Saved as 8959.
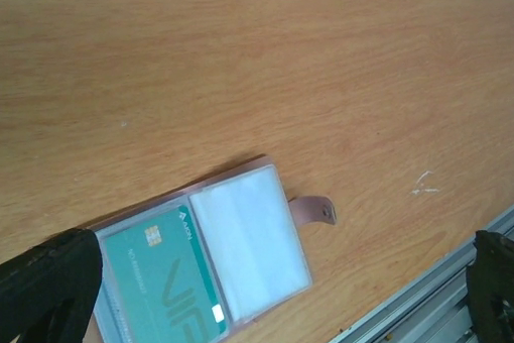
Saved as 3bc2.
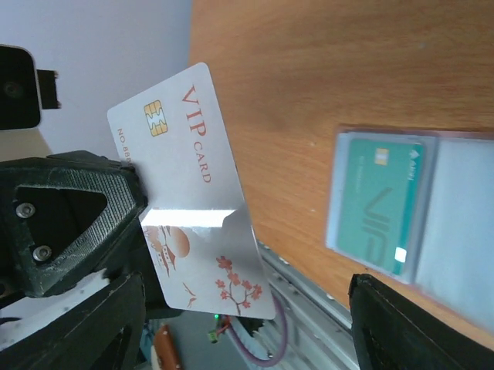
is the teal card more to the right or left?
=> Right
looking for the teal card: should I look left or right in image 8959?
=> Left
